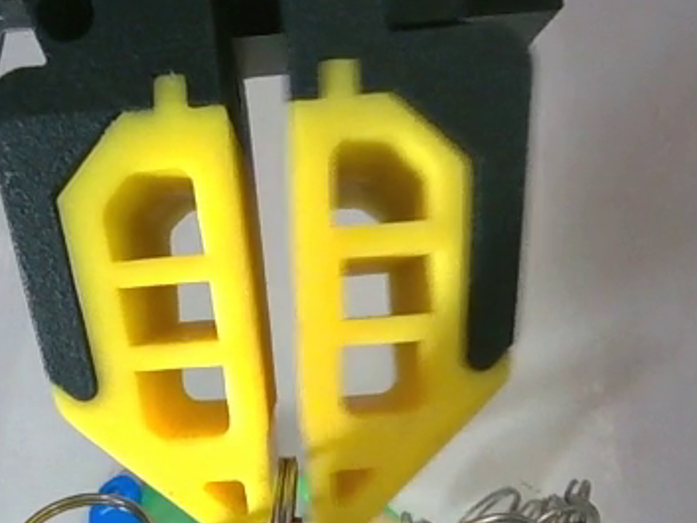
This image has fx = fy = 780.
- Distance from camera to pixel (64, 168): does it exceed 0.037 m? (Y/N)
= Y.
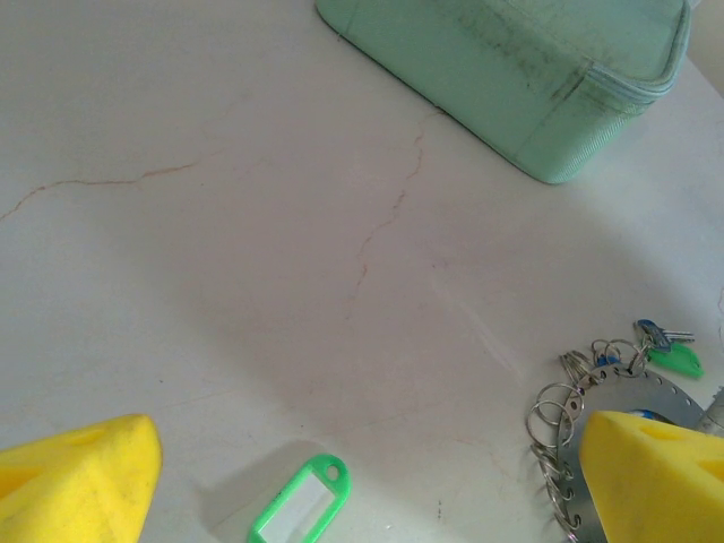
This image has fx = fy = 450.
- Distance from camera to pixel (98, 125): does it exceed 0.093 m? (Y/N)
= Y.
